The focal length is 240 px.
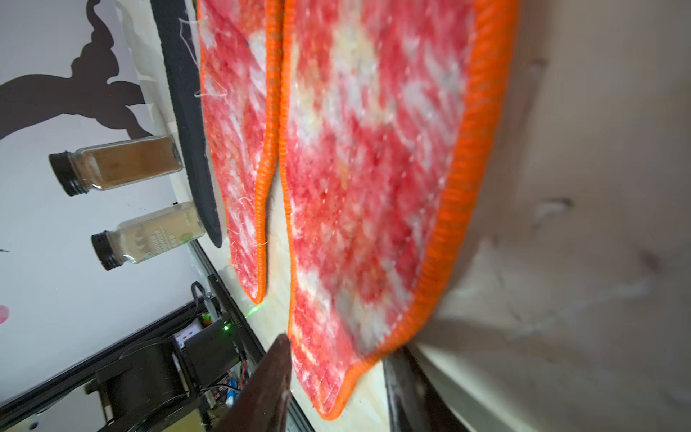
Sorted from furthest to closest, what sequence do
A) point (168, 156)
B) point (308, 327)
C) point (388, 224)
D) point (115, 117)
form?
point (115, 117), point (168, 156), point (308, 327), point (388, 224)

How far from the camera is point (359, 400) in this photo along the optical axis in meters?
0.133

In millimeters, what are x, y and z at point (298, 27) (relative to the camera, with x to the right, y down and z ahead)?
(-11, -49, 70)

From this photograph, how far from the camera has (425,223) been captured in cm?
5.4

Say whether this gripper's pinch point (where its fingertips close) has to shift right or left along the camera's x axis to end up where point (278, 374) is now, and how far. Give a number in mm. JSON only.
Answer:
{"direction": "left", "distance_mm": 19}

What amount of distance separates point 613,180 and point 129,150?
364 mm

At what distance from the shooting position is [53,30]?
32.8 cm

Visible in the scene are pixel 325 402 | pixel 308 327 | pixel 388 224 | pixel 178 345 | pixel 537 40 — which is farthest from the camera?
pixel 178 345

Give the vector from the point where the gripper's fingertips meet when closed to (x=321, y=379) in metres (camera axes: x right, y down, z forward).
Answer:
(-0.010, 0.043, 0.046)

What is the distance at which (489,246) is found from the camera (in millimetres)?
54

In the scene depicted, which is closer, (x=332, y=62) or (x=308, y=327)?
(x=332, y=62)

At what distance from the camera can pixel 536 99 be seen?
0.040 meters

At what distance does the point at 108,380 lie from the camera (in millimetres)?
255

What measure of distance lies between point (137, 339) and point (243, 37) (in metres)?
0.750

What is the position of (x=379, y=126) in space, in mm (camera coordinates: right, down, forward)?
(10, -18, 57)

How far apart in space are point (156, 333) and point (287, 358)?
2.320 ft

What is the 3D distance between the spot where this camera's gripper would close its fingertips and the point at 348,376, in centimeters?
2.8

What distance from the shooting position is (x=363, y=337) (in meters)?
0.085

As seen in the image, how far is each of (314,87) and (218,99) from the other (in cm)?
7.6

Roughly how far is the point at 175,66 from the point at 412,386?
20.3 centimetres

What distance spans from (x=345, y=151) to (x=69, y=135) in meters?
0.533

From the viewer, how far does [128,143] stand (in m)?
0.272

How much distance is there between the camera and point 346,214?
7.4cm

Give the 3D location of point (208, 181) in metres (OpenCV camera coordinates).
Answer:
(-0.102, -0.020, 0.193)

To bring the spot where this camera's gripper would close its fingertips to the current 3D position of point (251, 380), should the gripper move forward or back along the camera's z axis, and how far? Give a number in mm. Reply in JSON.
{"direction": "back", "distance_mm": 24}

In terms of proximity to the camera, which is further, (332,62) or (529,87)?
(332,62)
